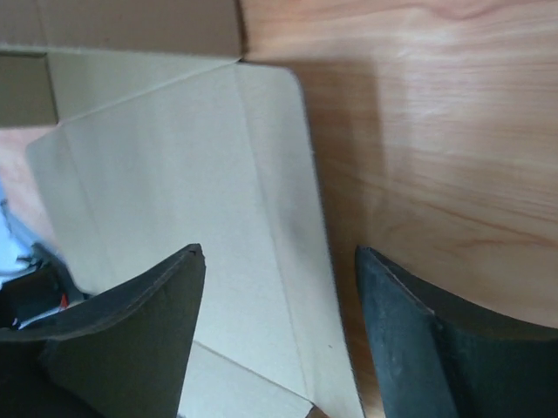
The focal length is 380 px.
**How much does the wrist need to advance for the fingertips to be even with the box at x=172, y=163? (in metres)**
0.084 meters

**Quick one: is the box at x=172, y=163 leftward of the tool tip?**
Yes

